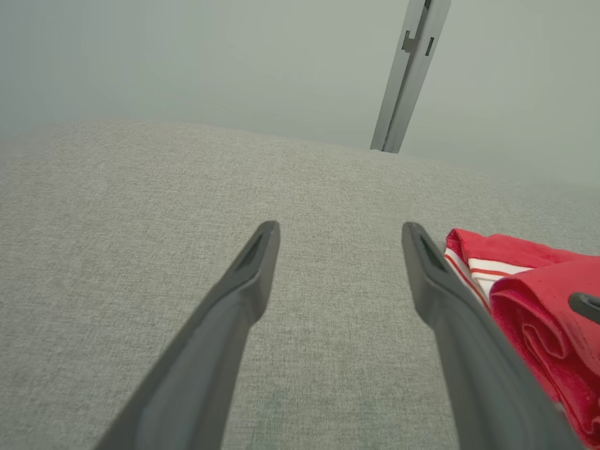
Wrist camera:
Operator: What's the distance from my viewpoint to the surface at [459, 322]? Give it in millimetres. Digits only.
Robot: 64
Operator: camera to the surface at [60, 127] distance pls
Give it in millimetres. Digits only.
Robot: 371
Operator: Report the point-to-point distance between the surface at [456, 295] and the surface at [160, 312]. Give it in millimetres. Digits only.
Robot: 175
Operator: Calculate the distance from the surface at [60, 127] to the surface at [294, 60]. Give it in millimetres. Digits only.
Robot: 424
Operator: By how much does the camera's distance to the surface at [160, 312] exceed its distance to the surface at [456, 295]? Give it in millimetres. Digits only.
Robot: 122
